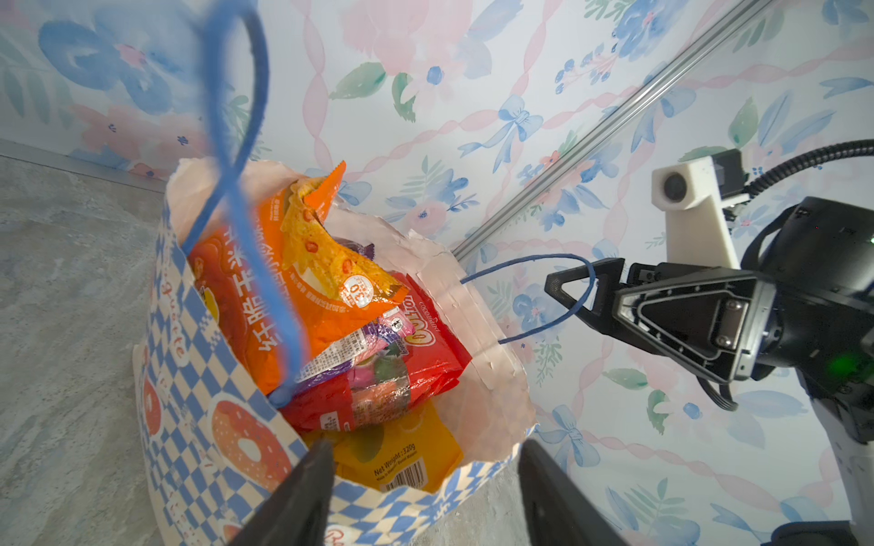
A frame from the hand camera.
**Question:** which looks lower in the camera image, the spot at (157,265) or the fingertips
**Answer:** the fingertips

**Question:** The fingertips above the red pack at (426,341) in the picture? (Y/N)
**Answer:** N

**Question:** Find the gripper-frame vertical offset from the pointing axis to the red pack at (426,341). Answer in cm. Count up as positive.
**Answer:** -6.4

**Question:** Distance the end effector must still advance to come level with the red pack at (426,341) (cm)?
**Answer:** 13.4

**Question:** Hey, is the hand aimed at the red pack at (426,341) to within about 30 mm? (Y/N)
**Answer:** N

